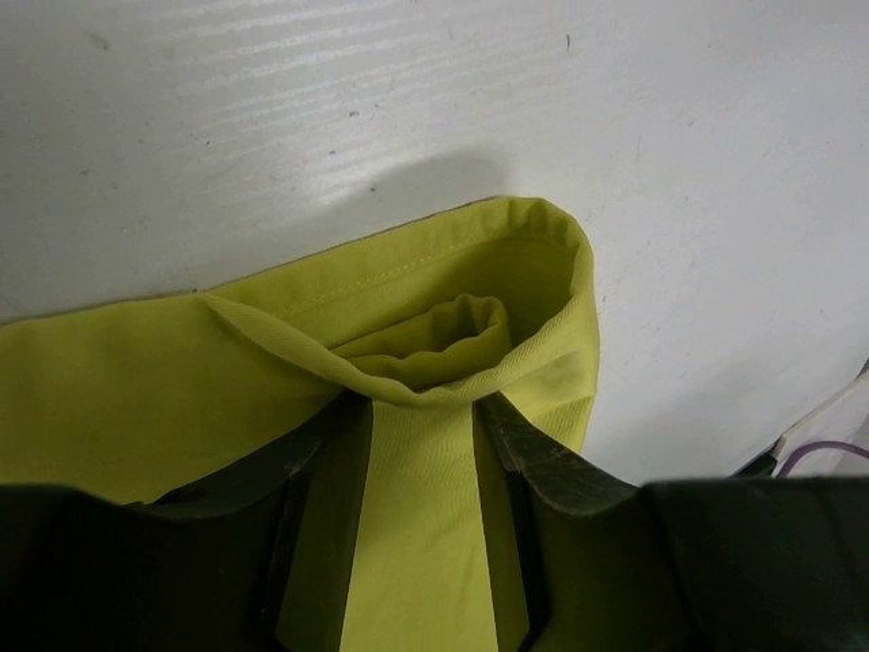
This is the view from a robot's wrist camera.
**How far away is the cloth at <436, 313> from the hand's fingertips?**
Approximately 2.3 centimetres

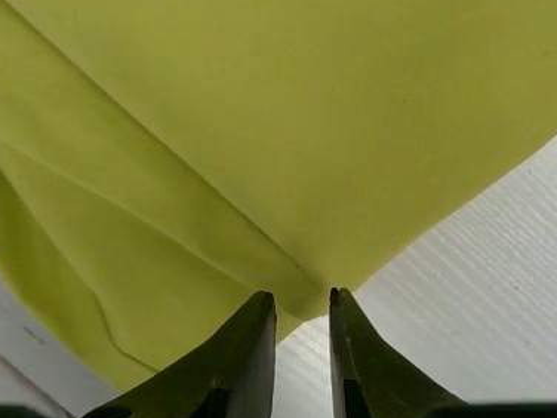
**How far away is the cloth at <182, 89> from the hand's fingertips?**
Approximately 7.4 centimetres

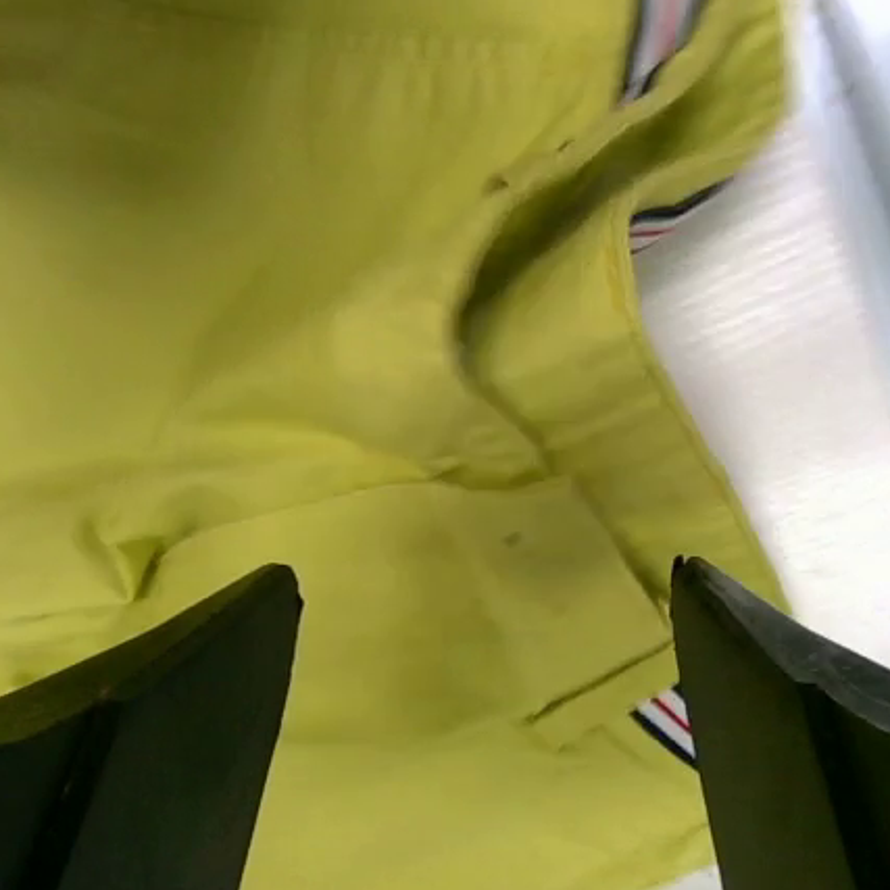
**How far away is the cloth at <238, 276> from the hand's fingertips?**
Approximately 15.9 centimetres

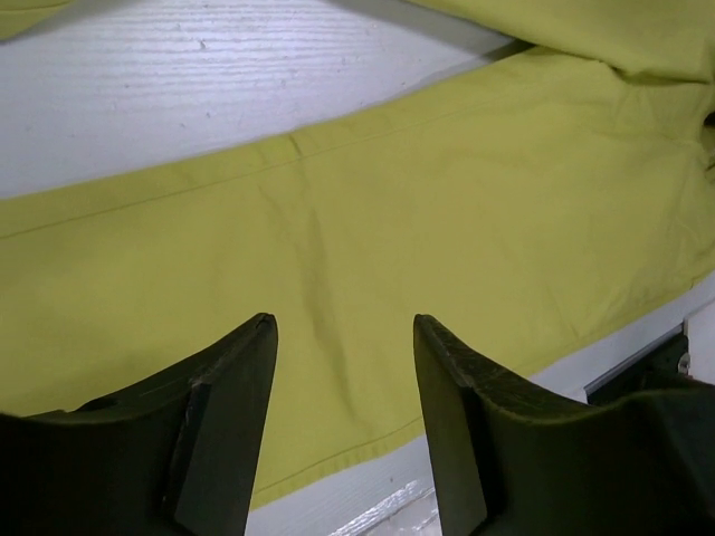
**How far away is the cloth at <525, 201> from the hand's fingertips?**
Approximately 25.9 centimetres

